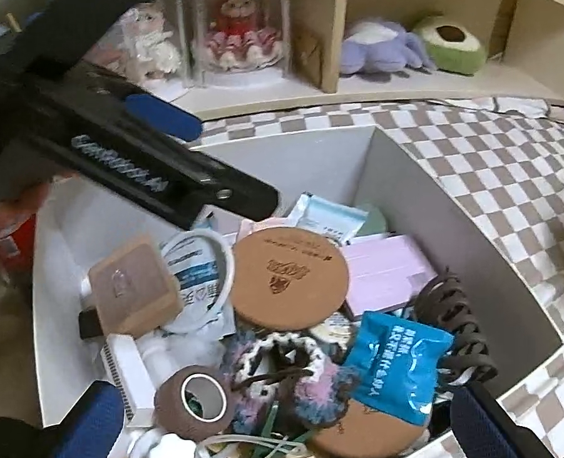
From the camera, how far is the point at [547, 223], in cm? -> 46 cm
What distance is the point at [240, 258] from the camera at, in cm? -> 29 cm
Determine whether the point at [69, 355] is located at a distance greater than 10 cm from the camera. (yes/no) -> Yes
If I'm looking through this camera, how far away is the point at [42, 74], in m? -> 0.11 m
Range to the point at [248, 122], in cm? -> 56 cm
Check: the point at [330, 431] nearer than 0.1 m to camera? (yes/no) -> No
